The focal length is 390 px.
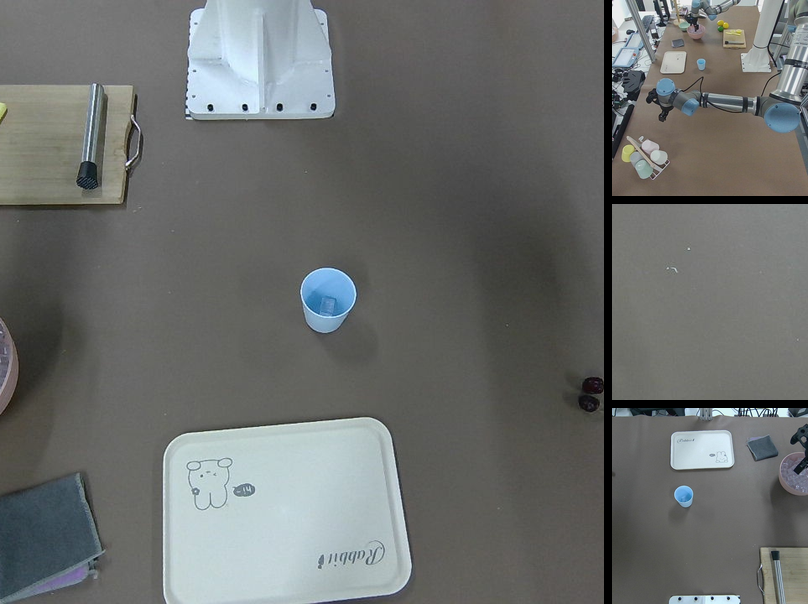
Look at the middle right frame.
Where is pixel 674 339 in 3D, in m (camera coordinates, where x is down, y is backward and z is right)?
(0.035, -0.372, -0.034)

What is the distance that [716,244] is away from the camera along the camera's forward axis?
398mm

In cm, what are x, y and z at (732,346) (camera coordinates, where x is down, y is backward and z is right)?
(4.2, -37.5, 2.2)

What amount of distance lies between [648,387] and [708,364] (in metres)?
0.059

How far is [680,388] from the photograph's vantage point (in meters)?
0.362

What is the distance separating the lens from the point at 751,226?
15.95 inches

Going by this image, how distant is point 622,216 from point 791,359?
217 mm

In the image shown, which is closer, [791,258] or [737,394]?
[737,394]

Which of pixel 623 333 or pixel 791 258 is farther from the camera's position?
pixel 791 258

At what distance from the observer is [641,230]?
39.4cm

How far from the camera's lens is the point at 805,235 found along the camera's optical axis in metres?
0.408

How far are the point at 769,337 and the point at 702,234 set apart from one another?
12.3 cm

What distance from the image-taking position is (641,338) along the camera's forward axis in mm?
369

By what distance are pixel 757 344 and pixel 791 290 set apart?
0.210 ft

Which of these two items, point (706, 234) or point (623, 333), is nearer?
point (623, 333)

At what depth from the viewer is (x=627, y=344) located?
36.7cm

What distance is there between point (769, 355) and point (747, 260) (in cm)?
9.6

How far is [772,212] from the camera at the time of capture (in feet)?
1.347

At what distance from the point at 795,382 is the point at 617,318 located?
0.580 ft

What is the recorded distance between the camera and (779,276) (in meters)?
0.395

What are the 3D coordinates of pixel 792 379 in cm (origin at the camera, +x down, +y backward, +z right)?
(7.3, -37.3, 7.7)
